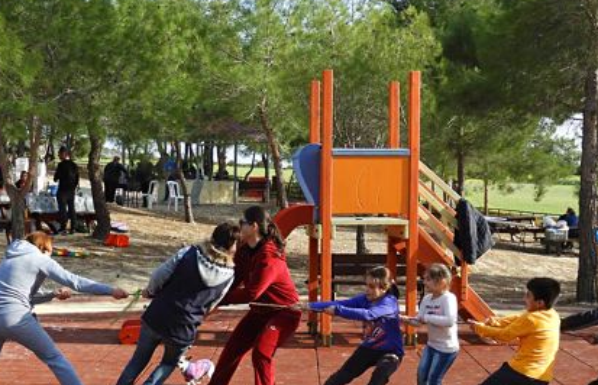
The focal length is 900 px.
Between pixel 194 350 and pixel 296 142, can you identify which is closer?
pixel 194 350

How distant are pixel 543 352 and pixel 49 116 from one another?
1063cm

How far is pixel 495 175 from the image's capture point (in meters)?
30.7

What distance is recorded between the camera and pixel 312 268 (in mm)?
10564

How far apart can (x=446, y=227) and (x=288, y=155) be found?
21.7 m

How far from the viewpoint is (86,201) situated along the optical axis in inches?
858

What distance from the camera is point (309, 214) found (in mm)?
10127

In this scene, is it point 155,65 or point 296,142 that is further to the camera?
point 296,142

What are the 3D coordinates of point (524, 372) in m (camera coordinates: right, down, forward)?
(1.45, 1.16, 5.96)

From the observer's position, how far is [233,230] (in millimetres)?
6252

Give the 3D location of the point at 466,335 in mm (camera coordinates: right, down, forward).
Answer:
(1850, 1569, 10180)

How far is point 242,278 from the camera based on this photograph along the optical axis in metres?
6.77

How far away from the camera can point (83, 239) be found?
19206mm

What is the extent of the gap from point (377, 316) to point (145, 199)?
2484 centimetres

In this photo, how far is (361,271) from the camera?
454 inches

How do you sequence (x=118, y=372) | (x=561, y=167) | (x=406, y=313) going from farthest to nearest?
(x=561, y=167), (x=406, y=313), (x=118, y=372)

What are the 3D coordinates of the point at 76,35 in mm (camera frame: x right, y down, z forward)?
(-3726, -2622, 14800)

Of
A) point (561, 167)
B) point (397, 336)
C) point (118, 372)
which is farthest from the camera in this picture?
point (561, 167)

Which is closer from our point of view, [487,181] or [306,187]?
[306,187]

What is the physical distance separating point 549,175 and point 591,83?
53.1ft

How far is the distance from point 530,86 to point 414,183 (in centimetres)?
674

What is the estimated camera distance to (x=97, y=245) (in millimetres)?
18638

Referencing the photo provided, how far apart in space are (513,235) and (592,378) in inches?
738
